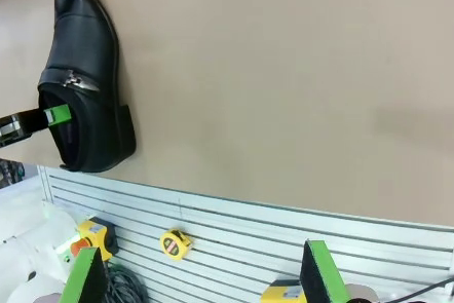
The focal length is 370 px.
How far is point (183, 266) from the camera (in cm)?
74.3
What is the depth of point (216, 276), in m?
0.694
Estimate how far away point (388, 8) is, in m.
0.276
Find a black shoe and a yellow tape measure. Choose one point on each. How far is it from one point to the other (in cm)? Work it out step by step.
Black shoe: pixel (79, 76), depth ≈ 43.7 cm
Yellow tape measure: pixel (175, 243), depth ≈ 70.3 cm
Gap across the image ≈ 29.3 cm
Depth gap = 70.3 − 43.7 = 26.6 cm
Straight-line distance = √(gap across the image² + depth gap²) = √(29.3² + 26.6²) = 39.6 cm
